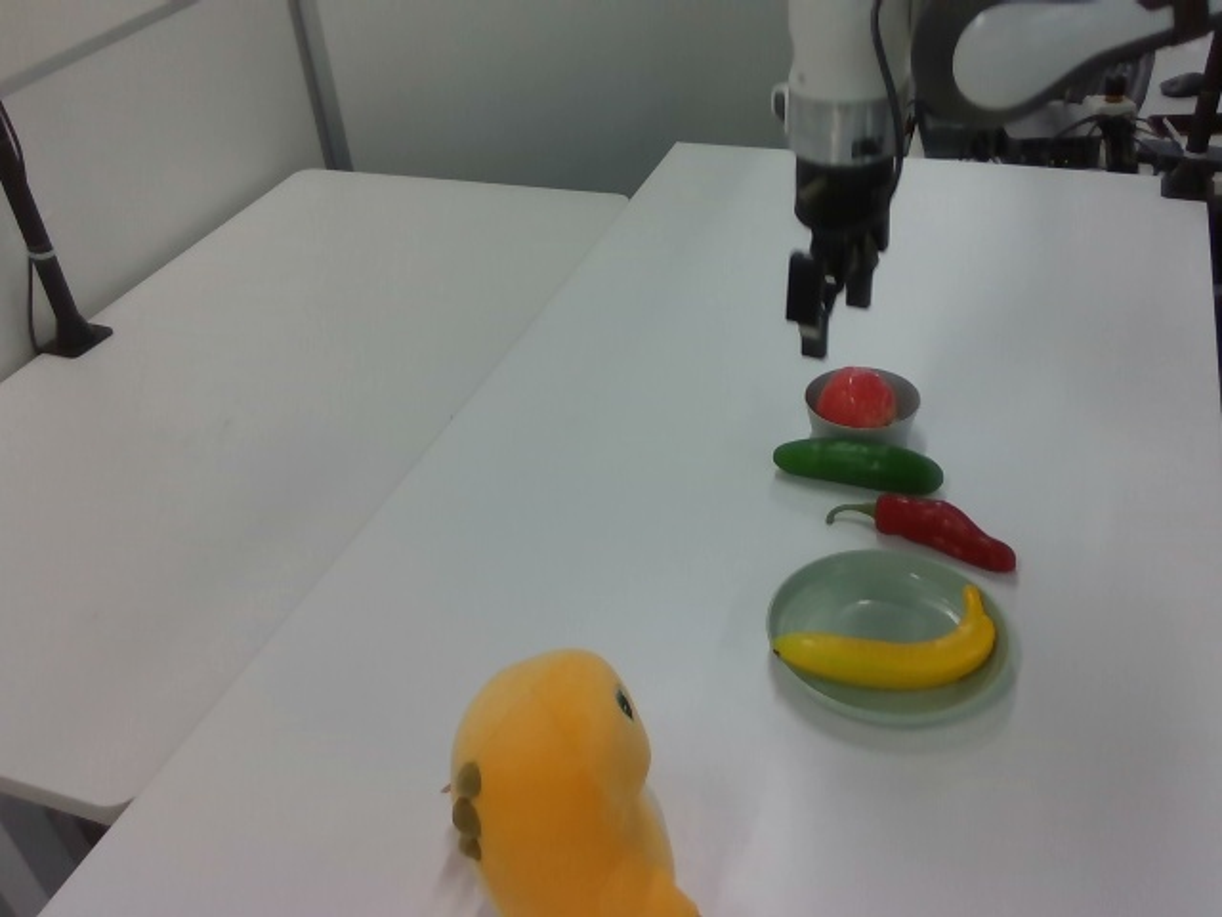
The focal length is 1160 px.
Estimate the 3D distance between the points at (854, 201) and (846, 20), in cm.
14.0
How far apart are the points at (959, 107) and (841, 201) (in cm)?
15.0
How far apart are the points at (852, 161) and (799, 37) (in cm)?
9.8
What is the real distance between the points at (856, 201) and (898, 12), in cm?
14.1
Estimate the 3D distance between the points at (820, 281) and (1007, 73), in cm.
22.3
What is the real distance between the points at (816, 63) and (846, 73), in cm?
2.3
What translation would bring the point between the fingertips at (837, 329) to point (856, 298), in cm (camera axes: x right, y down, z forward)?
2.1, -3.0, 2.4
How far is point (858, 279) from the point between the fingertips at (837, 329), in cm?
5.0
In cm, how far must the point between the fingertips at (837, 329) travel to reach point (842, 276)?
8.1
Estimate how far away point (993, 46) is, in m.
0.719
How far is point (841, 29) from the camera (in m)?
0.807
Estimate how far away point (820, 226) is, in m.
0.911
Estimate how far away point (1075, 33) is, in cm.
71.9
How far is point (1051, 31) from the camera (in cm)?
71.6
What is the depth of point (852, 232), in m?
0.940
